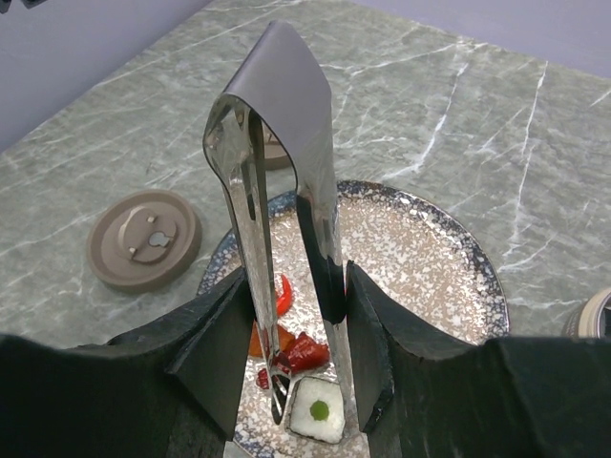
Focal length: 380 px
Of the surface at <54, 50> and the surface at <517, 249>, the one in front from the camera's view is the surface at <517, 249>.
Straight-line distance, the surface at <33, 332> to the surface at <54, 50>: 0.395 m.
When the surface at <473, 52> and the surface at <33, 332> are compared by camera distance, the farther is the surface at <473, 52>.
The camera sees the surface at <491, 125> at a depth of 0.454 m.
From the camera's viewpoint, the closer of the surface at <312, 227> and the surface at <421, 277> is the surface at <312, 227>.
